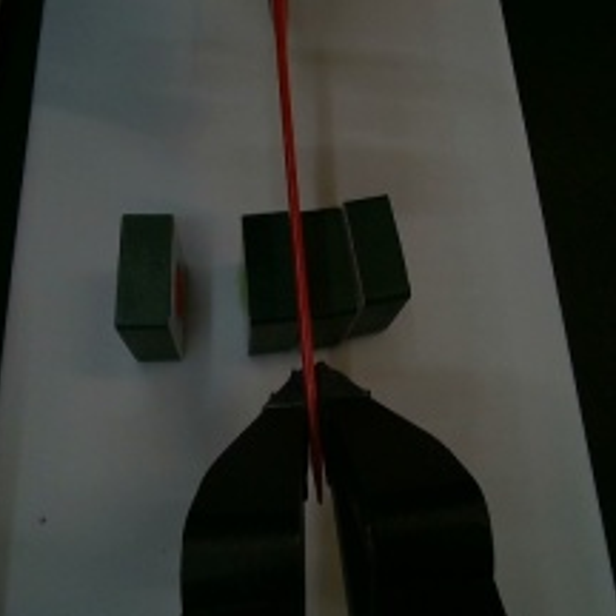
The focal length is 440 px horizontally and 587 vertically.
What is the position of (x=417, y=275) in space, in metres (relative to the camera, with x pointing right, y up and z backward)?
(0.051, 0.011, -0.204)

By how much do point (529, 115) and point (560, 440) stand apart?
13.3cm

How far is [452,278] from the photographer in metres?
0.21

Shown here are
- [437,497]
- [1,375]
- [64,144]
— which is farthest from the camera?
[64,144]

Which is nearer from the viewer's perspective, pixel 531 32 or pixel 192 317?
pixel 192 317

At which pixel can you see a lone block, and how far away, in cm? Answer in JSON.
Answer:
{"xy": [144, 283], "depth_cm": 14.9}

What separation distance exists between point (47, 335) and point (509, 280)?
0.21 meters

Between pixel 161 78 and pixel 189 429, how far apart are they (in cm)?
13.5

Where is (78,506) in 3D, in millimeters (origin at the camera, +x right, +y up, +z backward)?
(-86, -56, -162)

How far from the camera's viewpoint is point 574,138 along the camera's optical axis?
23.9 centimetres

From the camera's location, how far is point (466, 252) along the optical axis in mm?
211

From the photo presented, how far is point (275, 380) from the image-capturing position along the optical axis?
18.3cm

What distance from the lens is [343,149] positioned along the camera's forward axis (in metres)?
0.22

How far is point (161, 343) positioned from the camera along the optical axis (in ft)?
0.52

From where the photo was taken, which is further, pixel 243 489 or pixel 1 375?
pixel 1 375

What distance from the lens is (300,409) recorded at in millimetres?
110

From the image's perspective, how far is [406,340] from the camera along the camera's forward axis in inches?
7.65

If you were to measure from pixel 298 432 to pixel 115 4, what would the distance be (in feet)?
0.72
